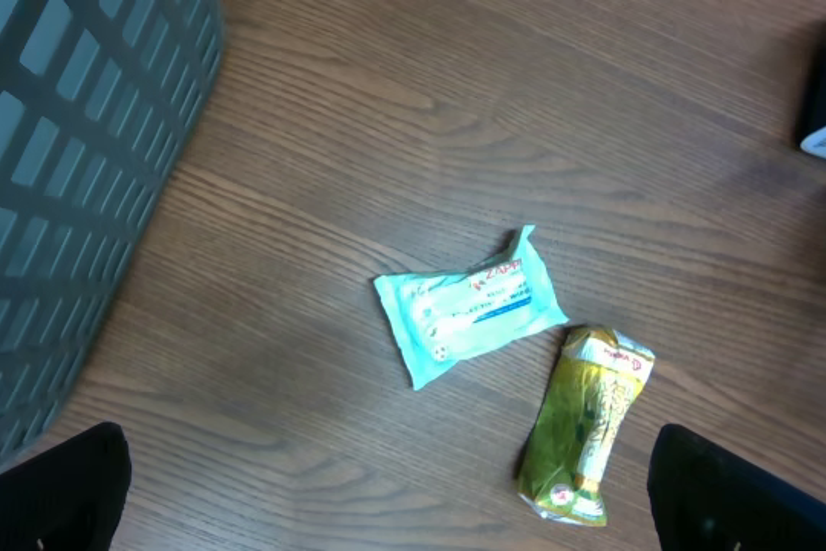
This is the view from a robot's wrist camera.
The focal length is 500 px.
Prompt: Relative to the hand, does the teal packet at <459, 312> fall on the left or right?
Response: Right

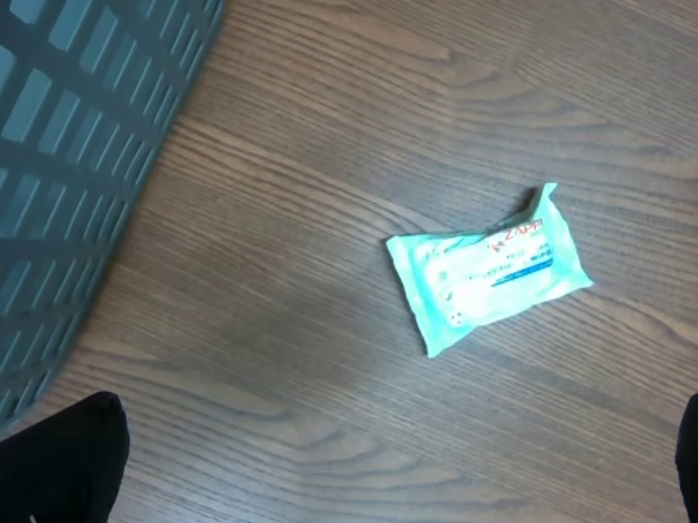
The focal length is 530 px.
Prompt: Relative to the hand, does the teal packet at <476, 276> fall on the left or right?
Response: Right

